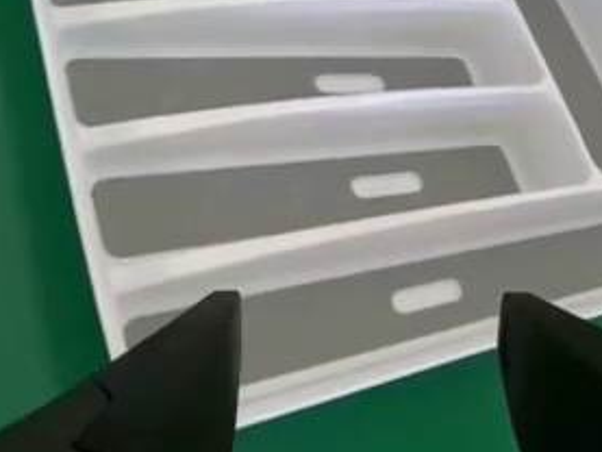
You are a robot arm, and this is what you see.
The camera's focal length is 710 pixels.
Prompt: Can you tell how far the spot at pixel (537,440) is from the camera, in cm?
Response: Around 9.3 cm.

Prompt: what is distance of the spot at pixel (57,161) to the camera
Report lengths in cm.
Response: Around 28.3 cm.

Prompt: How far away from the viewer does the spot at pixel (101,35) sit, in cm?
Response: Around 29.9 cm.

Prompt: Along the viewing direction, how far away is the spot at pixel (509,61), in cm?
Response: Around 39.1 cm.

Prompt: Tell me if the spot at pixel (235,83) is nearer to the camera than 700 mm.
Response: Yes.

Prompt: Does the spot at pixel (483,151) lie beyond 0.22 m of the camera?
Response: Yes.

